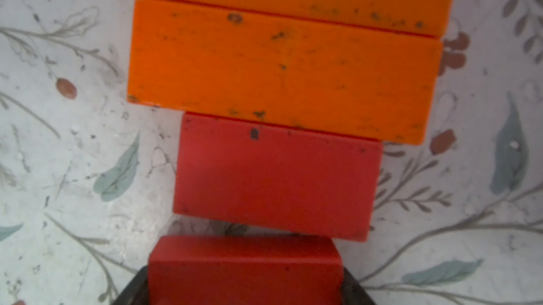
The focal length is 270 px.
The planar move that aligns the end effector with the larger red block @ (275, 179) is 9 mm to the right and 40 mm up.
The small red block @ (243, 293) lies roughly 14 mm from the fingertips.
